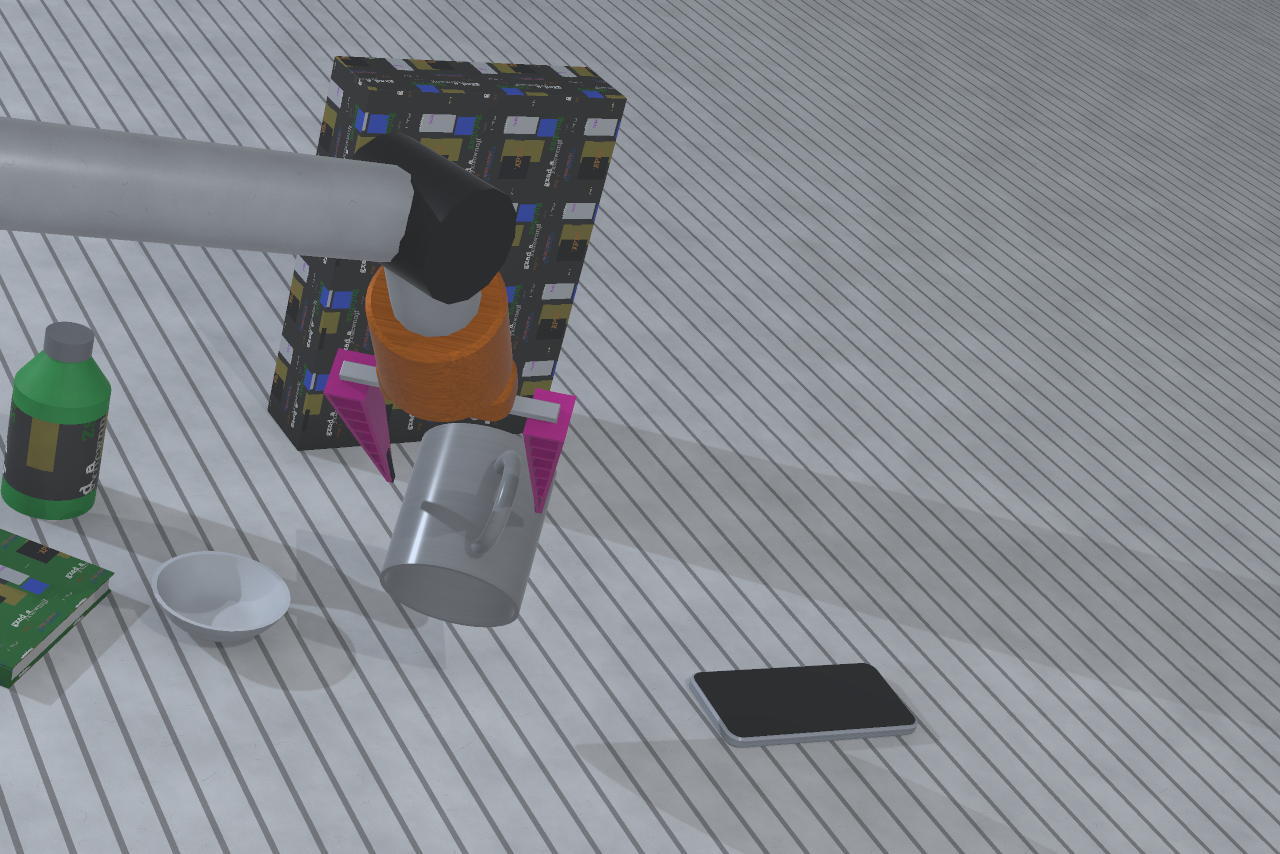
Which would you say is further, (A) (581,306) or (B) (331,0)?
(B) (331,0)

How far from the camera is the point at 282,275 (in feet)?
5.56

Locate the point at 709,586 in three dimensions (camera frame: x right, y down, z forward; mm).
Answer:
(50, 114, 1433)

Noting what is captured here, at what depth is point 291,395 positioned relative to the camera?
145.3 cm

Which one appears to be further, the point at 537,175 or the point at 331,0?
the point at 331,0

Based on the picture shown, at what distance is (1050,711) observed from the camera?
140.4cm

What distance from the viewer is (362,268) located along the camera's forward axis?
139.6 cm

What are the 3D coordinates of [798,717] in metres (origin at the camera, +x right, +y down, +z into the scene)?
(0.103, 0.189, 1.305)

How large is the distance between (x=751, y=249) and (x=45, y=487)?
0.90 meters

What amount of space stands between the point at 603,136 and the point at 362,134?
0.19 m

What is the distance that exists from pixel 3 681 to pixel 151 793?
11.9 cm

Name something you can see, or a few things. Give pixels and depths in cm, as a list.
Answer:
- bottle [56,427]: 126.6 cm
- bowl [220,595]: 126.7 cm

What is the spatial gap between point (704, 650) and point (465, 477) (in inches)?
10.44

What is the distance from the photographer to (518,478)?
1.15 m

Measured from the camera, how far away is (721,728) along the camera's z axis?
1277mm

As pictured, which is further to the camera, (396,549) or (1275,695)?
(1275,695)

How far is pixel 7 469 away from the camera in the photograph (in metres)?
1.29

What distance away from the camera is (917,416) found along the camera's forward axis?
1.77m
